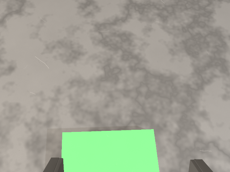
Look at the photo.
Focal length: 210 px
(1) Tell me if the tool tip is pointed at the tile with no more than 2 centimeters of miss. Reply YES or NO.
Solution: NO.
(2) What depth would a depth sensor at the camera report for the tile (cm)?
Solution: 18.9 centimeters.
